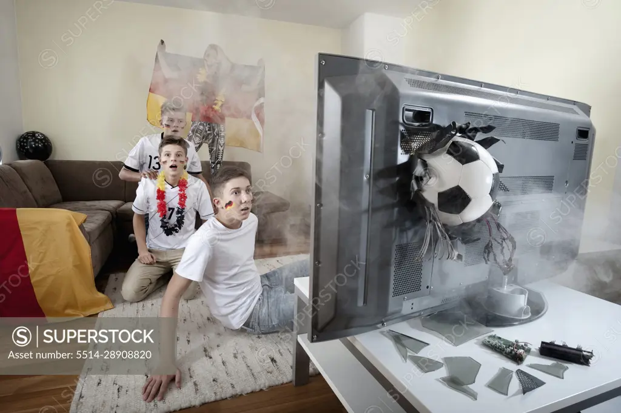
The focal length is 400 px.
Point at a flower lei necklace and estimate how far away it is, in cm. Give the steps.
Pixel: (162, 204)
Opposite edges: (163, 171), (169, 236)
Apparent span = sqrt((169 - 163)^2 + (236 - 171)^2) = 65 px
Actual span: about 43.1 cm
Distance = focal length * actual span / apparent span = 400 * 43.1 / 65 = 265.2 cm
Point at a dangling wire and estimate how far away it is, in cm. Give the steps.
Pixel: (503, 244)
Opposite edges: (492, 214), (506, 275)
Apparent span = sqrt((506 - 492)^2 + (275 - 214)^2) = 63 px
Actual span: about 16.1 cm
Distance = focal length * actual span / apparent span = 400 * 16.1 / 63 = 102.2 cm
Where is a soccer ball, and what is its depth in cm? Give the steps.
Pixel: (460, 181)
Opposite edges: (458, 225), (463, 137)
Apparent span = sqrt((463 - 458)^2 + (225 - 137)^2) = 88 px
Actual span: about 18.7 cm
Distance = focal length * actual span / apparent span = 400 * 18.7 / 88 = 85.0 cm
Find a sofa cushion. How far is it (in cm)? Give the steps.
Pixel: (87, 179)
Opposite edges: (51, 174), (124, 185)
Apparent span = sqrt((124 - 51)^2 + (185 - 174)^2) = 74 px
Actual span: about 72.7 cm
Distance = focal length * actual span / apparent span = 400 * 72.7 / 74 = 393.0 cm
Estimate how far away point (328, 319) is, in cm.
84.0
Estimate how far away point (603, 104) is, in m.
2.071
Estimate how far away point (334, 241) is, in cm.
81.4
